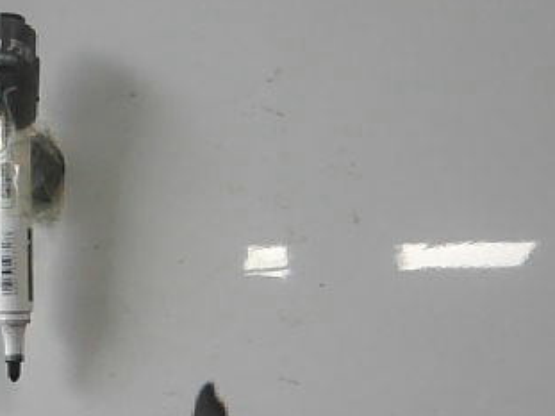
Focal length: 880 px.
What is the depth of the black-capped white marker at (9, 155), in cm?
32.9
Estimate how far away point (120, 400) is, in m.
0.352
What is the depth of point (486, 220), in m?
0.354
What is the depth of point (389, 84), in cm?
35.7
